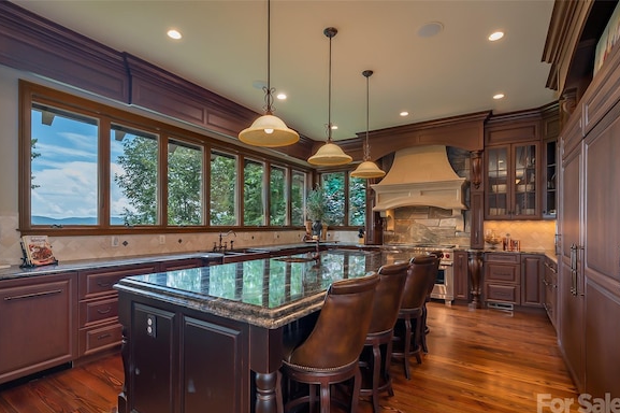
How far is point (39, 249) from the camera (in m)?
2.836
